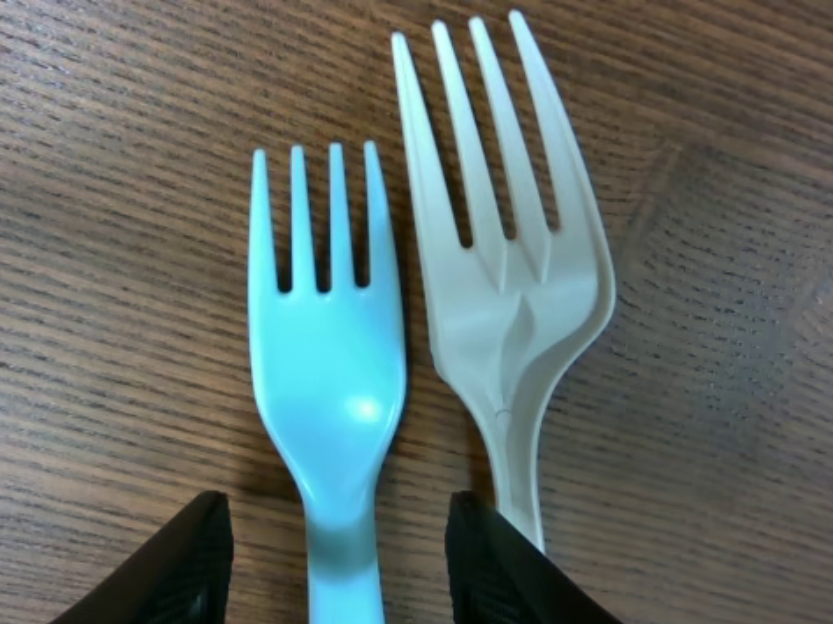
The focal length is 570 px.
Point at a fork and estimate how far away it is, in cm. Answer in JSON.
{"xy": [517, 290], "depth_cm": 8.9}
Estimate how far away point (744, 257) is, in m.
0.101
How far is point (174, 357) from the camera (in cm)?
9.9
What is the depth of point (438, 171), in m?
0.089
